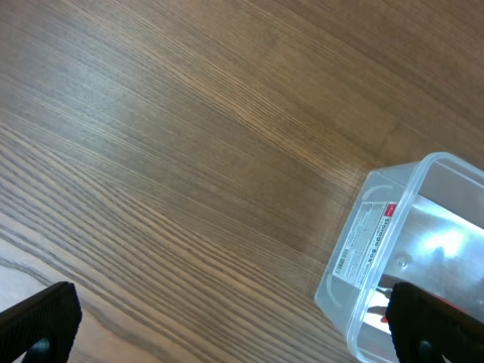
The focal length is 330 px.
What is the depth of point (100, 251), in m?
0.313
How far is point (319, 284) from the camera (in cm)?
35.0
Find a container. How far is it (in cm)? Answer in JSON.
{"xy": [448, 232], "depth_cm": 37.8}
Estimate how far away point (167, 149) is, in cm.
32.4
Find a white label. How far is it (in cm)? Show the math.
Position in the image: (371, 222)
Edges: (346, 282), (379, 202)
Size in pixels = sqrt((379 - 346)^2 + (282 - 202)^2) = 87 px
True size: about 8.0 cm
Depth = focal length * true size / size in pixels = 330 * 8.0 / 87 = 30.3 cm
